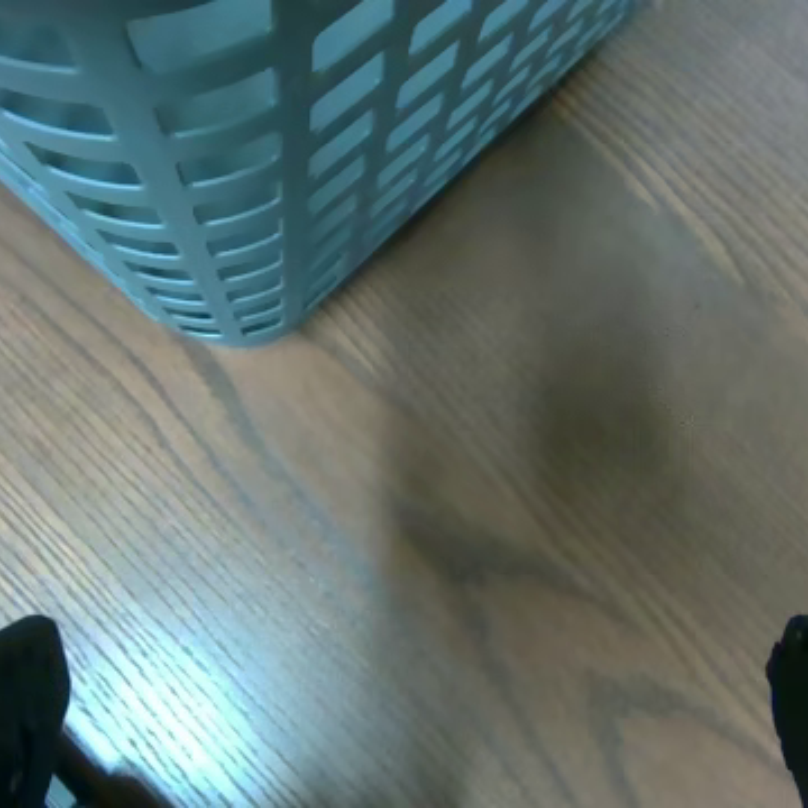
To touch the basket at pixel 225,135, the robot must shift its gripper 1.6 inches to the left, 2.2 inches up and 3.8 inches forward.
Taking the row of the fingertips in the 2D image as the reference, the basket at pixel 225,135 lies above it.
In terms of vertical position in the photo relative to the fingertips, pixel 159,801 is further down.
